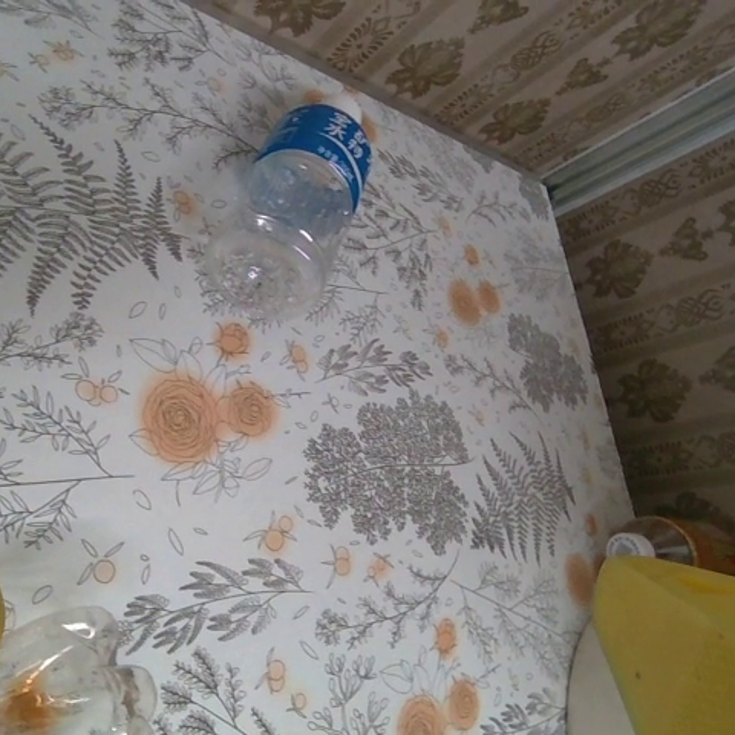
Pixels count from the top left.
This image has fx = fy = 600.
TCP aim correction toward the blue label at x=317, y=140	Right: 0.015 m and up: 0.042 m
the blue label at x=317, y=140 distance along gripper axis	0.274 m
